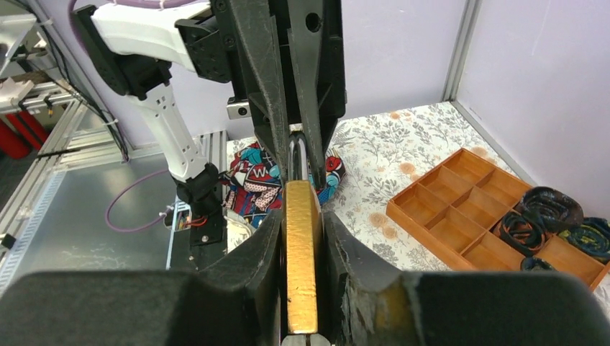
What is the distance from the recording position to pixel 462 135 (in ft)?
2.808

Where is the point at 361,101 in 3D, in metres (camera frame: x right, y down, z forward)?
(0.168, -0.234, 0.978)

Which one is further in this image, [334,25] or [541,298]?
[334,25]

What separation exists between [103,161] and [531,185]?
111.9 cm

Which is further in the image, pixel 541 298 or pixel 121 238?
pixel 121 238

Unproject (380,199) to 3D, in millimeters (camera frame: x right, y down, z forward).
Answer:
(171, 53, 728)

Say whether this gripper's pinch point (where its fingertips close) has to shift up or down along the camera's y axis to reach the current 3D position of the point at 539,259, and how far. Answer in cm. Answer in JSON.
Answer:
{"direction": "down", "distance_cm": 12.3}

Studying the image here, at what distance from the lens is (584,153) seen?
0.600 meters

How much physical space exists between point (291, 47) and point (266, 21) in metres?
0.018

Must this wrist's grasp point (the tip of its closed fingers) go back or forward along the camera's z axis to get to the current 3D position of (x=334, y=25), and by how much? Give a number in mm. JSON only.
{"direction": "forward", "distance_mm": 32}

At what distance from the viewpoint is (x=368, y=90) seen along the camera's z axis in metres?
0.956

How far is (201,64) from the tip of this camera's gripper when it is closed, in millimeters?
220

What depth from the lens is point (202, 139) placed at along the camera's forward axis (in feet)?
3.092

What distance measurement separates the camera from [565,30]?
0.593 meters

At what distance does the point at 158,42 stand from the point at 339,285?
1.177 ft

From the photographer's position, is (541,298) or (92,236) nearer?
(541,298)

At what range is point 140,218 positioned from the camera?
749 millimetres

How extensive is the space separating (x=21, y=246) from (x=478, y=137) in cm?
117.9

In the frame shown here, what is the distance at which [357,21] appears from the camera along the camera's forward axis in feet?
2.623

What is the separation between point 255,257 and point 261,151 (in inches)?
26.77

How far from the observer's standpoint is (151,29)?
33.4 centimetres

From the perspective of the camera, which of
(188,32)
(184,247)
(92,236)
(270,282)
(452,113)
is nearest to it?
(270,282)

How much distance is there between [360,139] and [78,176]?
31.68 inches

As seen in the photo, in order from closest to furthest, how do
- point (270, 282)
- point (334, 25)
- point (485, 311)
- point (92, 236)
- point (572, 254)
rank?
point (485, 311)
point (270, 282)
point (334, 25)
point (572, 254)
point (92, 236)

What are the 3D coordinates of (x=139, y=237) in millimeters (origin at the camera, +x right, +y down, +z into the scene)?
(-385, 139, 708)

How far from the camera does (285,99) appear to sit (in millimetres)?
143

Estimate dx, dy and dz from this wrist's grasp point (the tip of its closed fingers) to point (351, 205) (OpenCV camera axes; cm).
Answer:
(10.1, 4.9, 57.3)
